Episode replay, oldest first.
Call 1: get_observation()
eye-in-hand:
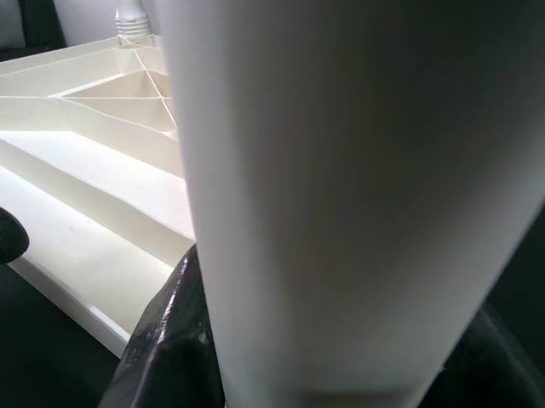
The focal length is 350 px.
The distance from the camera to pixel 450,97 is 4 cm.
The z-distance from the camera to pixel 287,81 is 4 cm.
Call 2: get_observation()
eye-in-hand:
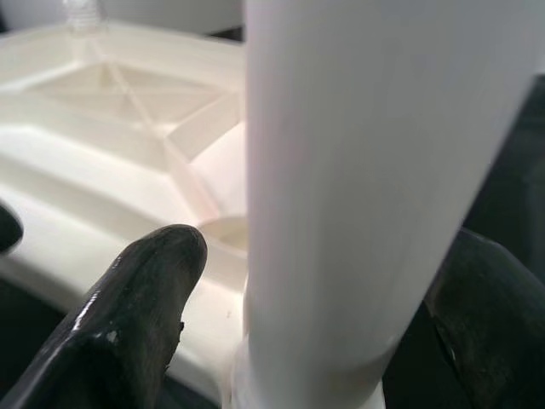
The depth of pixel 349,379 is 8 cm.
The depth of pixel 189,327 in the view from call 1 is 6 cm.
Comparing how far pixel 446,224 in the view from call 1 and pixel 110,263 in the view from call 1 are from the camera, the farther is pixel 110,263 in the view from call 1.
